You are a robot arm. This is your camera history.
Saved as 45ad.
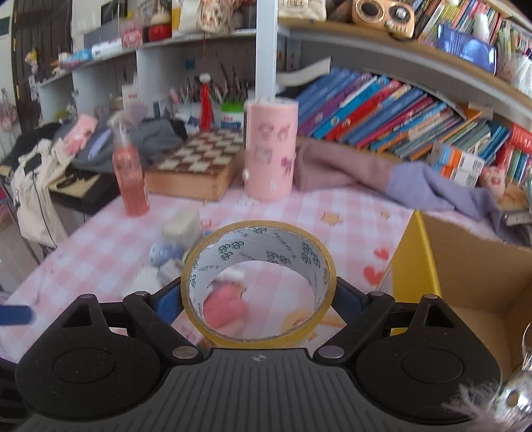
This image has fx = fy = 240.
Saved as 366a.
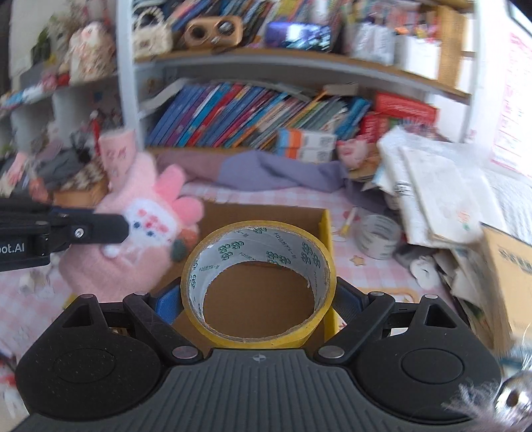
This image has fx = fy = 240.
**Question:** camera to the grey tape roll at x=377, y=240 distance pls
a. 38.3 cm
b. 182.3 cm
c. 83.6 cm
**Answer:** a

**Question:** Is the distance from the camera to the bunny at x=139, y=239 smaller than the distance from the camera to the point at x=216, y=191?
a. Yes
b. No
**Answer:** a

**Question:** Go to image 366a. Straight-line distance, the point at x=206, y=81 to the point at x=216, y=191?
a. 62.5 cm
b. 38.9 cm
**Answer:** b

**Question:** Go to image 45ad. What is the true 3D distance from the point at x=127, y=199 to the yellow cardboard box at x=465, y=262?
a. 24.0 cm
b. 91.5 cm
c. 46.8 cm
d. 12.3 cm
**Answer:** c

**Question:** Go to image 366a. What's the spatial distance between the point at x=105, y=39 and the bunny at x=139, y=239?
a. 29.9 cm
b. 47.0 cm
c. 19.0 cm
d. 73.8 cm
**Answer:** d

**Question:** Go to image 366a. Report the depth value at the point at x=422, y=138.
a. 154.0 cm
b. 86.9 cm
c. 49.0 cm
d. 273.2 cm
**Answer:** c

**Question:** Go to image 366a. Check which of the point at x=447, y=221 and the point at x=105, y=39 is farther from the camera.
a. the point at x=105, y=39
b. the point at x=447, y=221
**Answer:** a

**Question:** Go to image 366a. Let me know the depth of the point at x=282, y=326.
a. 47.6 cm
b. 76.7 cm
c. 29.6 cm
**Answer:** c

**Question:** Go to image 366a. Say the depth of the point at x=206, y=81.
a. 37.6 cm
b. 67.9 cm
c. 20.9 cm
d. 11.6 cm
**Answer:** b

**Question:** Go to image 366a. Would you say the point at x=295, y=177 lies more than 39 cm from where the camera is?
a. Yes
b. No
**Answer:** a

